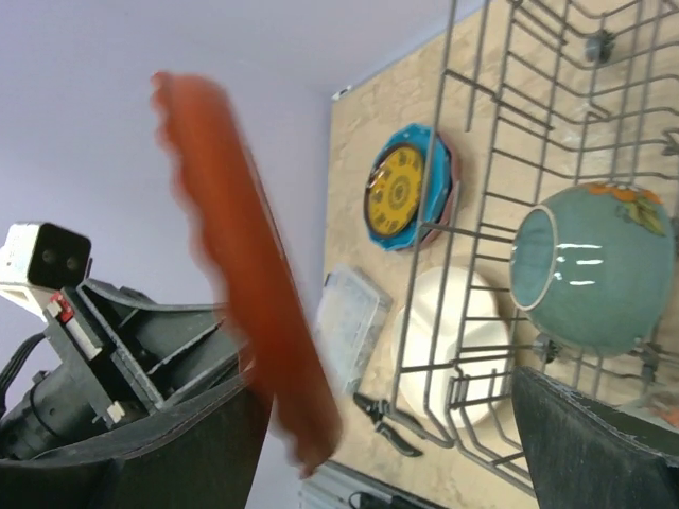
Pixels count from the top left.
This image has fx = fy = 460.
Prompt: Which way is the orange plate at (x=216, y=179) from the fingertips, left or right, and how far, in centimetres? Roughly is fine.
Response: 5 cm to the left

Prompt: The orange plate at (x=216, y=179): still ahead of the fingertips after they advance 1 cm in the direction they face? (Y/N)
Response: Y

